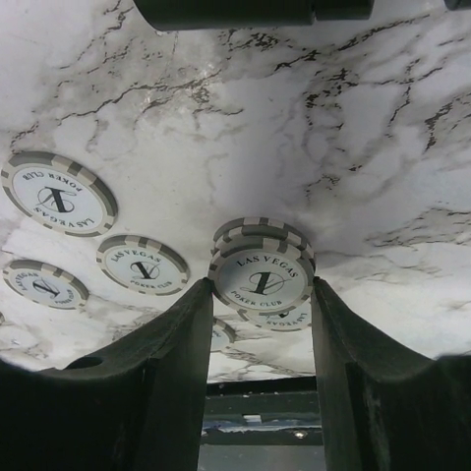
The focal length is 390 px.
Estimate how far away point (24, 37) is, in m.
0.098
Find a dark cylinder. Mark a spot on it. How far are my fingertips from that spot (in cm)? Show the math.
Where the fingertips would meet: at (264, 288), depth ≈ 14.9 cm
Dark cylinder: at (166, 14), depth ≈ 6.6 cm
Forward = object depth − fingertip depth = 6.6 − 14.9 = -8.3 cm
Right of the fingertips ≈ -1.3 cm
Down from the fingertips ≈ -5.8 cm
Straight-line distance = √(forward² + right² + down²) = √((-8.3)² + (-1.3)² + (-5.8)²) = 10.2 cm
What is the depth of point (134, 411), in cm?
6.0
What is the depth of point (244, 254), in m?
0.134
